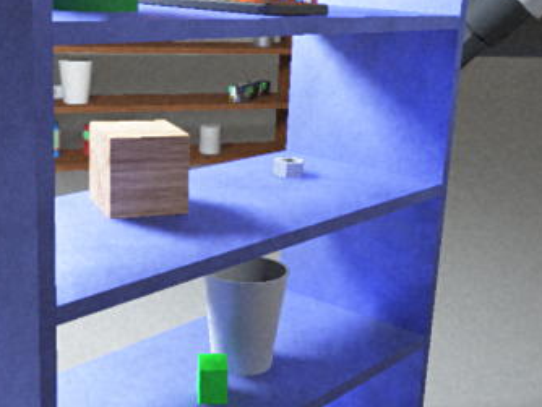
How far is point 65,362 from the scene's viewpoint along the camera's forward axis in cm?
111.2

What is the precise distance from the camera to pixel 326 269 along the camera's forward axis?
905mm

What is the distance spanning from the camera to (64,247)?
570 mm

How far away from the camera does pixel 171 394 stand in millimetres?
701

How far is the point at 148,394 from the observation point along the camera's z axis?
2.292ft

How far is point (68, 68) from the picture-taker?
2085 mm

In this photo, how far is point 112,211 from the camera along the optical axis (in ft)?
2.086
